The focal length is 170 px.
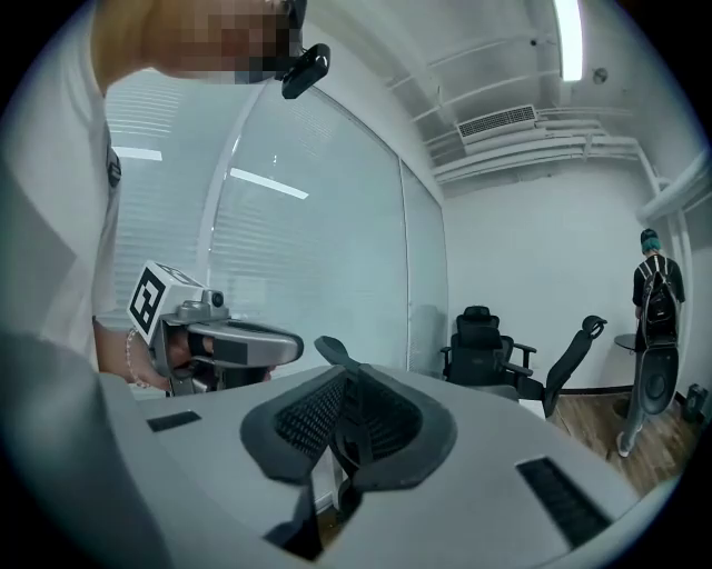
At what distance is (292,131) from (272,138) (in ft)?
0.378

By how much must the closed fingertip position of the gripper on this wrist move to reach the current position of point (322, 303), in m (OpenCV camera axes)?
(-0.119, 0.028, 0.489)

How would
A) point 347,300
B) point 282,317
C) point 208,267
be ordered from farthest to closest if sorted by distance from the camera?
point 347,300, point 282,317, point 208,267

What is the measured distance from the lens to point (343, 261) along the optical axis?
0.675 meters

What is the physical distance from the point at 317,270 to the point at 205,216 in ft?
1.275

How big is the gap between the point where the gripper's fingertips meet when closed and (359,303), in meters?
0.626

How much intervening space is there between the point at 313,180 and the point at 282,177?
13.1 cm

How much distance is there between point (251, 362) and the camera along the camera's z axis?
4.43 inches

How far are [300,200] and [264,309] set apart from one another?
391 millimetres

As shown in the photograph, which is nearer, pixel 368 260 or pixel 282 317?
pixel 282 317

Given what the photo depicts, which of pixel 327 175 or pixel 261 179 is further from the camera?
pixel 327 175

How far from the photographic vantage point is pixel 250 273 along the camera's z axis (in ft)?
1.410

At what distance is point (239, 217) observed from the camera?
0.408 meters

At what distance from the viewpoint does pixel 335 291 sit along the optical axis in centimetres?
64.0

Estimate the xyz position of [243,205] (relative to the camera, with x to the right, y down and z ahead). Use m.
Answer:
(-0.334, -0.225, 0.413)

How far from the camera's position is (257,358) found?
0.114 metres

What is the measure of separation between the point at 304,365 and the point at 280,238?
0.427m

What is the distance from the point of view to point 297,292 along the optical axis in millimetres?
531

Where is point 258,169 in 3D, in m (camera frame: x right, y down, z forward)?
(-0.319, -0.365, 0.440)

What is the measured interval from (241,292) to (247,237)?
15.9cm

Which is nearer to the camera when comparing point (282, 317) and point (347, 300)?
point (282, 317)

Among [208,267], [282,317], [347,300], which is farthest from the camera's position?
[347,300]

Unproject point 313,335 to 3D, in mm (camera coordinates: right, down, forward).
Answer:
(-152, 186, 559)

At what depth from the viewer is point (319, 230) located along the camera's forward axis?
0.604 meters

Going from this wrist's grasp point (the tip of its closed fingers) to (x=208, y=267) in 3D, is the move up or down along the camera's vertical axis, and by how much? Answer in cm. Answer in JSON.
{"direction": "up", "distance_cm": 9.0}

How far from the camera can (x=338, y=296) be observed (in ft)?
2.135
